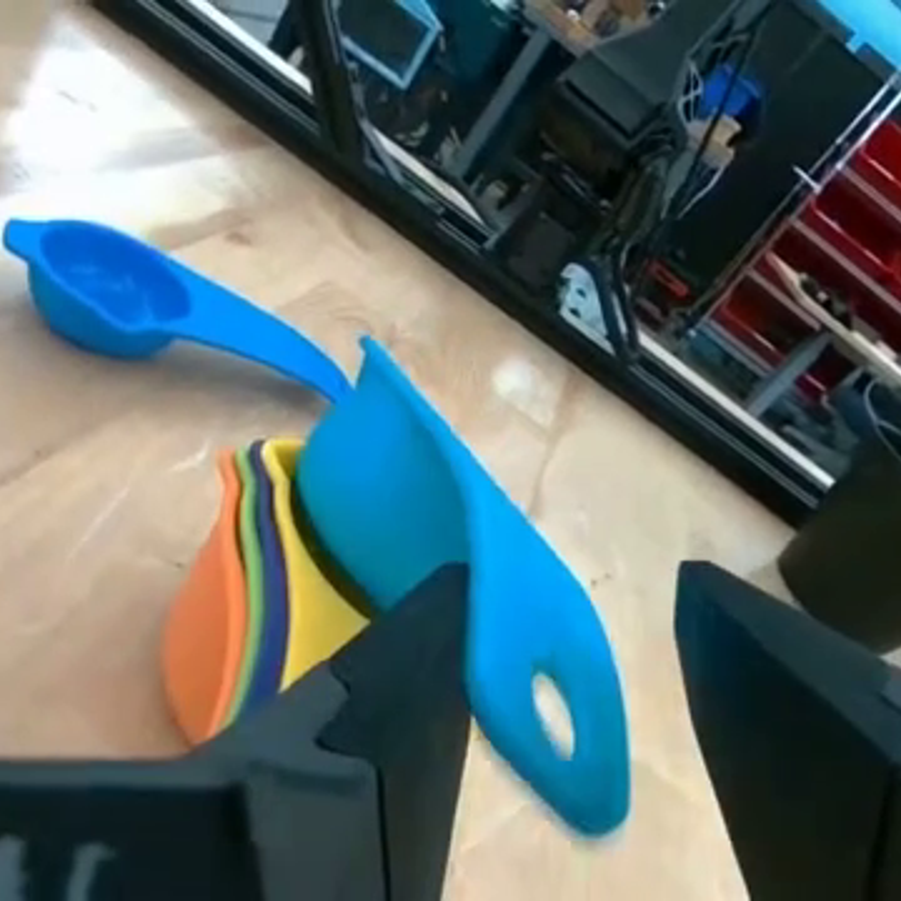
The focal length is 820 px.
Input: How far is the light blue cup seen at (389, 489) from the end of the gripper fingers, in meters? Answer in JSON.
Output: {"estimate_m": 0.046}
